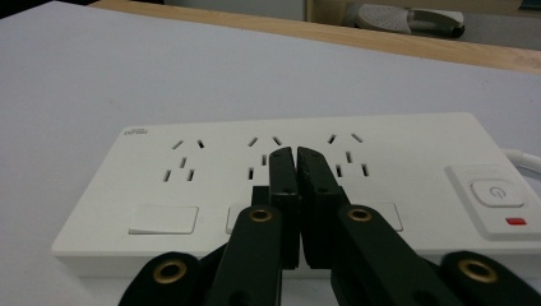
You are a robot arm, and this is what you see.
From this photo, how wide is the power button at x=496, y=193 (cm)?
Roughly 1.9cm.
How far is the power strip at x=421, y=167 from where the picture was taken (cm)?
It's 13.4cm away.
